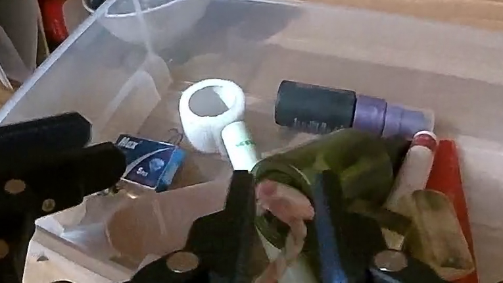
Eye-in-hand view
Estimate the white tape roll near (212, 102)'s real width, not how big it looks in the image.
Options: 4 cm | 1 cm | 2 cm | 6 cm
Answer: 4 cm
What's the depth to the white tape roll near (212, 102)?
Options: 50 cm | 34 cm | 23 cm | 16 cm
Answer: 23 cm
